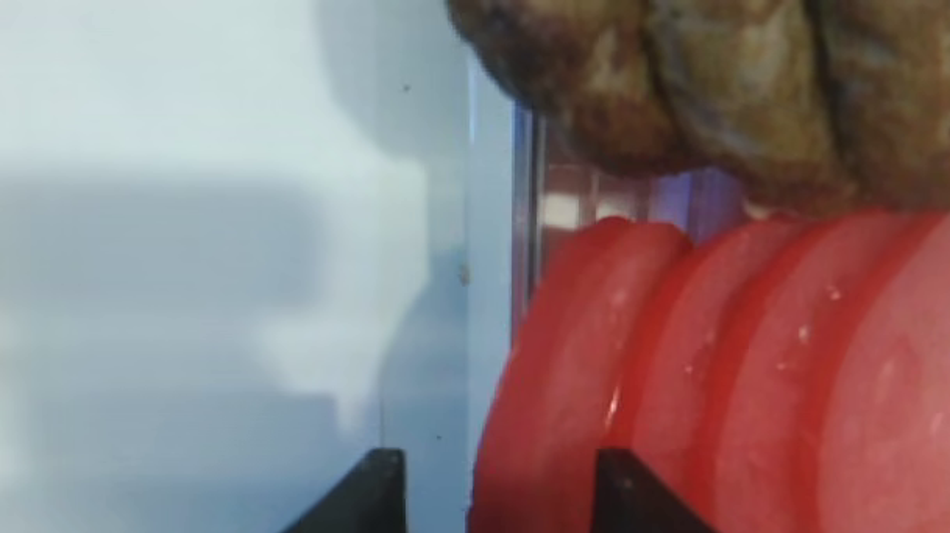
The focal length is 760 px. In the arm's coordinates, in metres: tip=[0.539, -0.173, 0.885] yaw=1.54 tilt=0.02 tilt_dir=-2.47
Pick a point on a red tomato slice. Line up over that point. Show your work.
Red tomato slice: at (535, 468)
Where the gripper would land: (500, 506)
Gap right in the picture: about 0.005 m
Gap up in the picture: about 0.011 m
Picture right, in the arm's axes = (cos(yaw), sin(yaw)) = (cos(1.54), sin(1.54)) = (0.031, 1.000)
Picture up, in the arm's axes = (-sin(yaw), cos(yaw)) = (-1.000, 0.031)
Move = gap right * picture right + gap up * picture up = 0.005 * (0.031, 1.000) + 0.011 * (-1.000, 0.031) = (-0.011, 0.005) m
New position = tip + move = (0.539, -0.173) + (-0.011, 0.005) = (0.528, -0.168) m
Length of the move = sqrt((-0.011)^2 + 0.005^2) = 0.012 m
Lined up already (within 0.02 m)? 0.012 < 0.02, so yes
